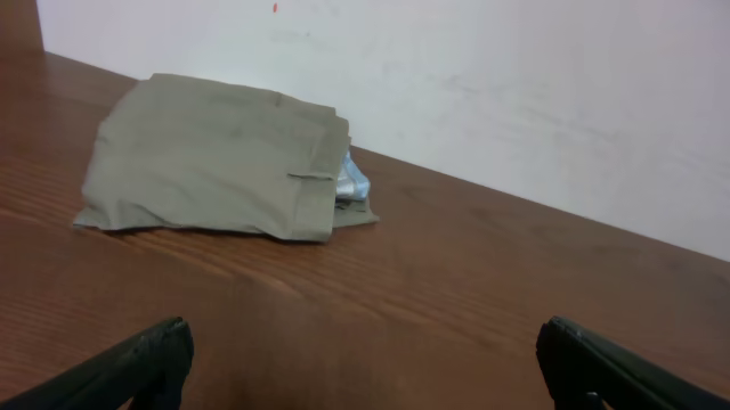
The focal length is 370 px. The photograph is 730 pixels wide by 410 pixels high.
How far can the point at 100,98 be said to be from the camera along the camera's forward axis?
51.8 cm

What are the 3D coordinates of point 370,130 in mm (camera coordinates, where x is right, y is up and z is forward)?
(4, 124, 609)

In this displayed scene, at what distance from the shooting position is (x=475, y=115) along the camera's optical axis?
0.581m

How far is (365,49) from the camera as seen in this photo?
1.797 ft

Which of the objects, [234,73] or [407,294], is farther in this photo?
[234,73]

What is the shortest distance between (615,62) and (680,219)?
1.049ft

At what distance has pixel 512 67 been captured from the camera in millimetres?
542

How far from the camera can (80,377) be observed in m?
0.062

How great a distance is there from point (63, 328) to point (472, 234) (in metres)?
0.424

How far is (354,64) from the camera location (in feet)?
1.835

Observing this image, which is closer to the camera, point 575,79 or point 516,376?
point 516,376

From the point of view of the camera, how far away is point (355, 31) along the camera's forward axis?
537 millimetres

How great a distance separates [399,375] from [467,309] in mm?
115

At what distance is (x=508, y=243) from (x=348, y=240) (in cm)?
23.1

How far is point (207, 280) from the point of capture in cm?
30.4

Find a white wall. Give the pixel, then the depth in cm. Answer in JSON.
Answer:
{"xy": [513, 92], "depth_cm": 56.0}

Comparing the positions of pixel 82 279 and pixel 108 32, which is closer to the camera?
pixel 82 279

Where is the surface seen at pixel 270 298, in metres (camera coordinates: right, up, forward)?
(-0.081, -0.078, 0.308)
